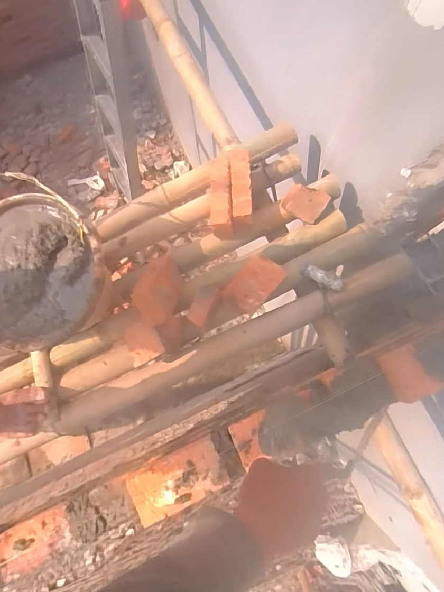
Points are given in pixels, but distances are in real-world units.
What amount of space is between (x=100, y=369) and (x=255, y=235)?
45.4 cm

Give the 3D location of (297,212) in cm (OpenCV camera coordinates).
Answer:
(15.8, -17.5, 74.3)

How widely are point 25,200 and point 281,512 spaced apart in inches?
25.20

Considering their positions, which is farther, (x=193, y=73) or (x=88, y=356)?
(x=193, y=73)

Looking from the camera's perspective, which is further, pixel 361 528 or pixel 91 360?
pixel 361 528

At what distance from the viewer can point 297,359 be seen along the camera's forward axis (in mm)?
1328

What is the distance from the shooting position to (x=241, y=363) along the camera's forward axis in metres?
2.581

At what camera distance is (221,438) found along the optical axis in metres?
0.598

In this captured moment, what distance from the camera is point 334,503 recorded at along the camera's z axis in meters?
2.296

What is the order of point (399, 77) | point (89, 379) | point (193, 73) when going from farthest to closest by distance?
point (193, 73) > point (89, 379) > point (399, 77)

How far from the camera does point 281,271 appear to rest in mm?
721

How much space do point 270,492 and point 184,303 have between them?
426 mm

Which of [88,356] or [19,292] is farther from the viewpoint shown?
[88,356]

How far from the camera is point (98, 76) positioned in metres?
1.570

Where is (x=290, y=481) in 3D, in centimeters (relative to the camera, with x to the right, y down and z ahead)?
(7.4, 20.1, 38.3)

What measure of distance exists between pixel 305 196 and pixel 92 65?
135.1 cm

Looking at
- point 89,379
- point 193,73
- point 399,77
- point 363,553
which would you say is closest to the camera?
point 399,77

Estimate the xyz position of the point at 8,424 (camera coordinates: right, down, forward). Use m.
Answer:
(-0.437, 0.262, 0.725)

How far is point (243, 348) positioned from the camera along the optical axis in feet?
2.447

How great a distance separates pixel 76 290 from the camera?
0.633m

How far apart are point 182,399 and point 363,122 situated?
7.368 feet

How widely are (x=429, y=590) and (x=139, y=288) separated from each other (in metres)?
2.093

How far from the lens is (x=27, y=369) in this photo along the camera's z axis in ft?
2.530
